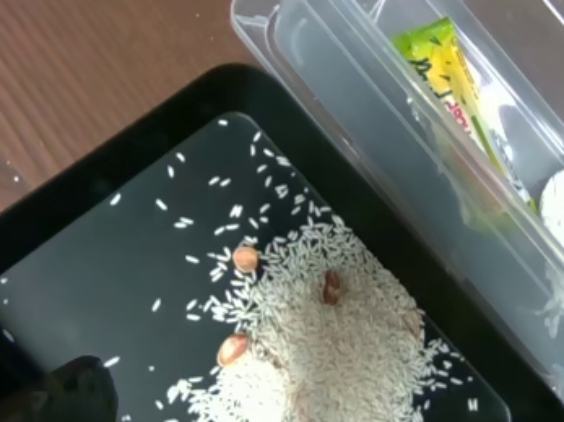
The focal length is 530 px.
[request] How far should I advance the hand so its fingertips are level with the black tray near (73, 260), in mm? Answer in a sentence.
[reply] The black tray near (73, 260) lies ahead of the gripper tips, along the gripper axis, by 151 millimeters.
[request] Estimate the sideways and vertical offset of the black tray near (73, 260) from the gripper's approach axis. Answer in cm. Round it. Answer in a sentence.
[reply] The sideways and vertical offset from the gripper's axis to the black tray near (73, 260) is 14 centimeters to the left and 7 centimeters down.
